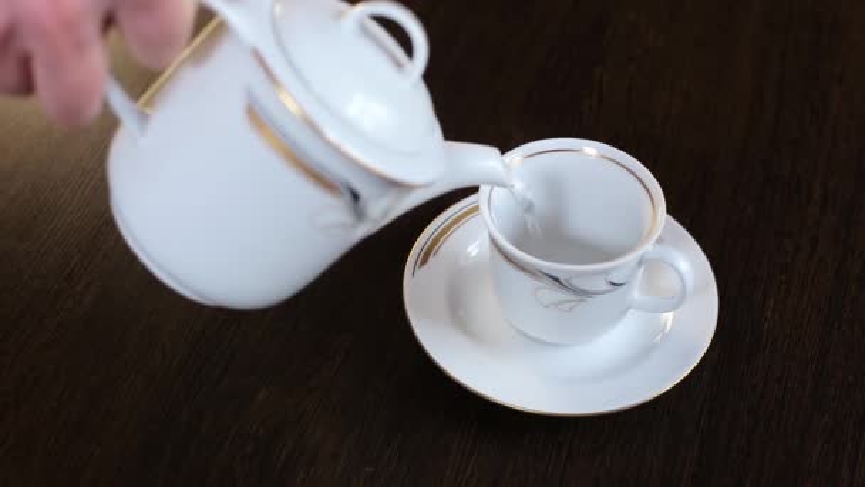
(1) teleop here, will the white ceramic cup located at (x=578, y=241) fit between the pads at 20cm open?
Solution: yep
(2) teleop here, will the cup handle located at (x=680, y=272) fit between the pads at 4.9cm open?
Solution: yep
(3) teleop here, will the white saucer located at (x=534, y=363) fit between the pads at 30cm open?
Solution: yep
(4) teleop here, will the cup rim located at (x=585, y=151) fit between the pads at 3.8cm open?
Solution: nope
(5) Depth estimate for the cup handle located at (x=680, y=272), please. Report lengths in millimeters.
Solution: Roughly 597mm from the viewpoint.
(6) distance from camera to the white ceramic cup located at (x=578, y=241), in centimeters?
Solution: Roughly 65.3cm.
